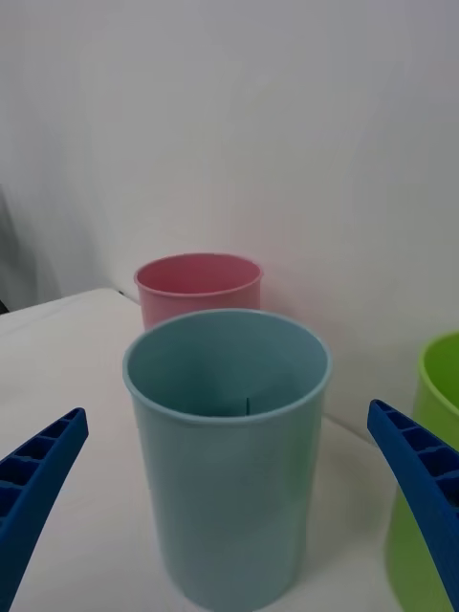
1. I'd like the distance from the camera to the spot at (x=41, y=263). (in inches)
62.4in.
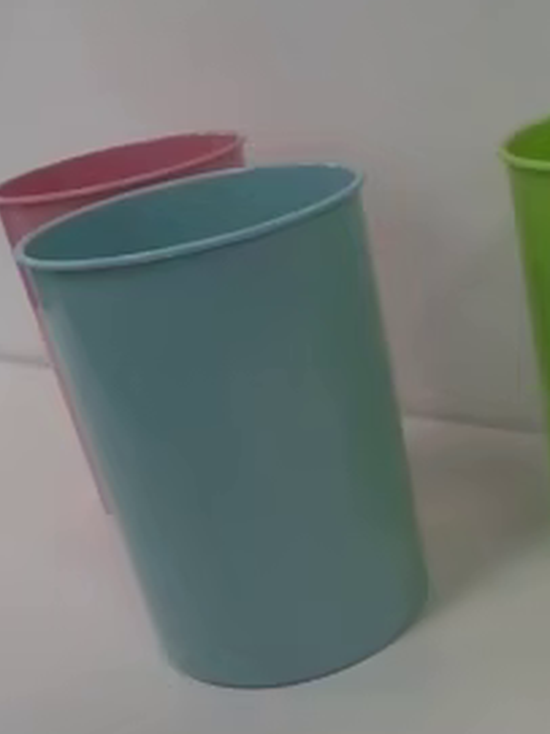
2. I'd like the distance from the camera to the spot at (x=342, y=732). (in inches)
18.5in.
